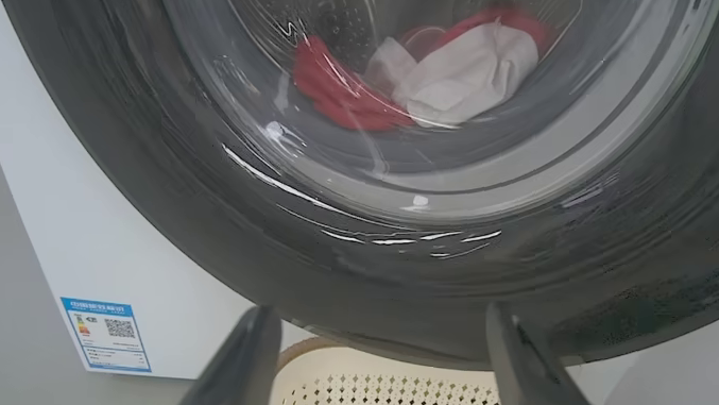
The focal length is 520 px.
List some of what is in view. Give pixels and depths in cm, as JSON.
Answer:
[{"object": "washing machine", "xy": [60, 207], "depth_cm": 47.0}, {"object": "clothes", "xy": [442, 70], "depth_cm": 48.5}]

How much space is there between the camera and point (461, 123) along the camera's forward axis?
0.46 m

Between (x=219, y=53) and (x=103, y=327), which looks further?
(x=103, y=327)

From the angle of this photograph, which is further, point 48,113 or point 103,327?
point 103,327

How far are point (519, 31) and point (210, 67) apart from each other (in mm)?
265

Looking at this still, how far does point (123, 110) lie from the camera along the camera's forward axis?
383 mm

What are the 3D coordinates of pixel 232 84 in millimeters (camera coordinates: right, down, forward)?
(-96, -88, 415)

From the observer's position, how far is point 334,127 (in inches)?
18.27

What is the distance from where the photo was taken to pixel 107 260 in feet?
1.64

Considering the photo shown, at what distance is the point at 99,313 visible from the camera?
0.54 metres

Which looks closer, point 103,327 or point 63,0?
point 63,0

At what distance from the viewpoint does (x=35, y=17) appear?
1.133 ft

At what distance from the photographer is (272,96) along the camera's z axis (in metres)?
0.44

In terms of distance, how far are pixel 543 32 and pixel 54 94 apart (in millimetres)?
380

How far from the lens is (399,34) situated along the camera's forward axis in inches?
20.37

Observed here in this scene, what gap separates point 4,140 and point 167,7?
17.8 centimetres

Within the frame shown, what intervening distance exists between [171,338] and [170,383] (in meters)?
0.10

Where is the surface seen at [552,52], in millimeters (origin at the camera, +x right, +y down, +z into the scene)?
(163, -125, 442)
